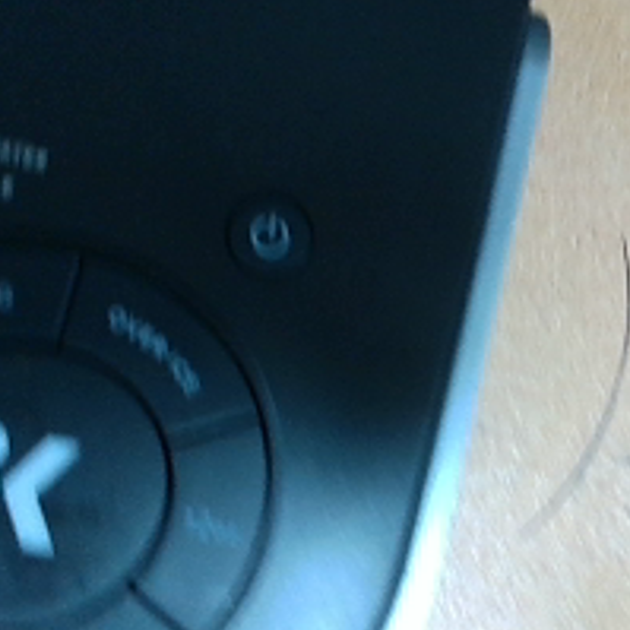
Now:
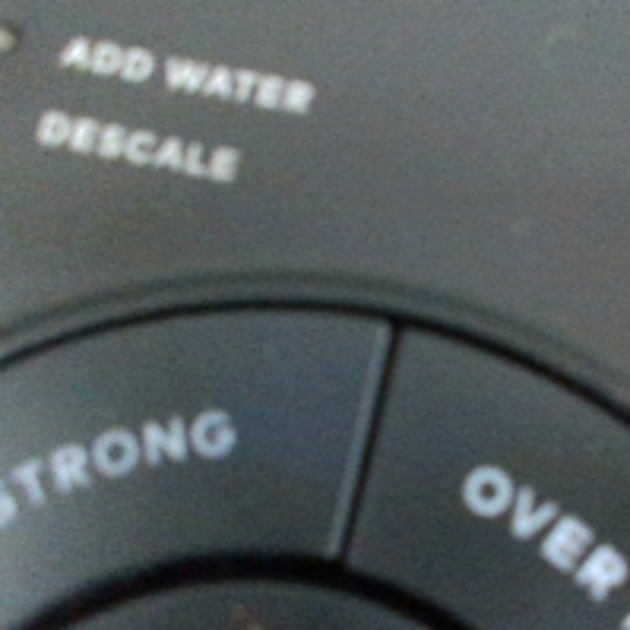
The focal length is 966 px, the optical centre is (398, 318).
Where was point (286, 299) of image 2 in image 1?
[36, 241]
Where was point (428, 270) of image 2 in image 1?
[98, 232]
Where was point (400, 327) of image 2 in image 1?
[85, 255]
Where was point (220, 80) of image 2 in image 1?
[6, 147]
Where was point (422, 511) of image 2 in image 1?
[92, 327]
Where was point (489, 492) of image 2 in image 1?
[117, 313]
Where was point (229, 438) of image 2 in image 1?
[10, 294]
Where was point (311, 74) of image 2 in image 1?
[48, 144]
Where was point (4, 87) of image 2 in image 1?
out of view
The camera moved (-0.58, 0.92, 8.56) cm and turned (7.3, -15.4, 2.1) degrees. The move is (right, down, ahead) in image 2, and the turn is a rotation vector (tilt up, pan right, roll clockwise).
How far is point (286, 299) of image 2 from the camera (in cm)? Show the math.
Same point in image 1: (36, 241)
Lens distortion: small
With the camera's turn undone = (36, 241) rotated by (-7.3, 15.4, -2.1) degrees = (311, 374)
Disparity in y = 374 − 299 = 75 px
Pixels from centre = 374 − 318 = 56 px
Depth = (focal length × move down − pixels from centre × move ahead) / disparity = (966 × 0.92 − 56 × 8.56) / 75 = (888.72 − 479.36) / 75 = 409.36 / 75 = 5.5 cm
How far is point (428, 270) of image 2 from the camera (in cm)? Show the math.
Same point in image 1: (98, 232)
Lens distortion: small
With the camera's turn undone = (98, 232) rotated by (-7.3, 15.4, -2.1) degrees = (367, 363)
Disparity in y = 363 − 270 = 93 px
Pixels from centre = 363 − 318 = 45 px
Depth = (focal length × move down − pixels from centre × move ahead) / disparity = (966 × 0.92 − 45 × 8.56) / 93 = (888.72 − 385.2) / 93 = 503.52 / 93 = 5.4 cm
